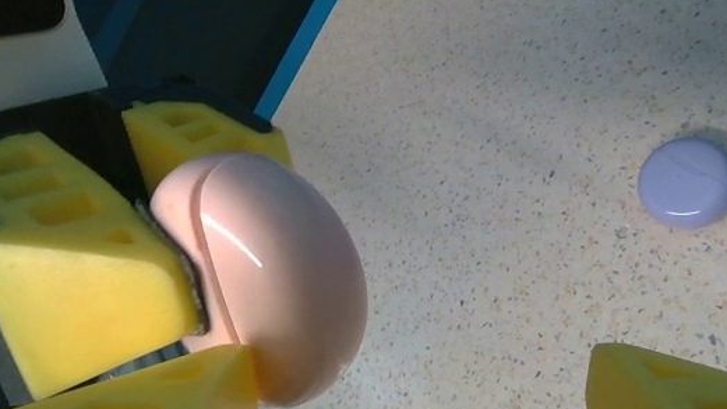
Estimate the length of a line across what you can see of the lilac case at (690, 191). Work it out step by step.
Real span: about 4.9 cm
Opposite edges: (690, 136), (690, 228)
Span in the image = 228 - 136 = 92 px
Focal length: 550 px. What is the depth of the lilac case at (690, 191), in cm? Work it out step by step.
Depth = focal length * real span / span in the image = 550 * 4.9 / 92 = 29.3 cm
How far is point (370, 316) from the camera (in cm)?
42.3
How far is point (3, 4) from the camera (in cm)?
13.3
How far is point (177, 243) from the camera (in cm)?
9.5
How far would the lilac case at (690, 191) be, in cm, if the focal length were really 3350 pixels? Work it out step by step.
Depth = focal length * real span / span in the image = 3350 * 4.9 / 92 = 178.4 cm
